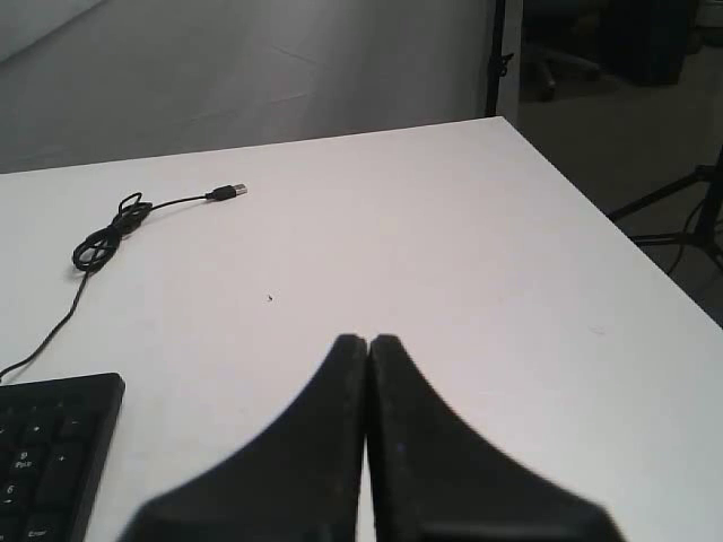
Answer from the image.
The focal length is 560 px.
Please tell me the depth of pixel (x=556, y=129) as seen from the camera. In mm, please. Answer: 2654 mm or so.
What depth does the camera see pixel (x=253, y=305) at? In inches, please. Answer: 16.5 in.
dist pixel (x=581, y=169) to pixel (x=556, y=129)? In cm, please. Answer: That's roughly 44.2 cm.
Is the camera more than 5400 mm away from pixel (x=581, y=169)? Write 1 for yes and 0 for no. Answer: 0
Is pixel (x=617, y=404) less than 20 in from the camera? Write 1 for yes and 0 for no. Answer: 1
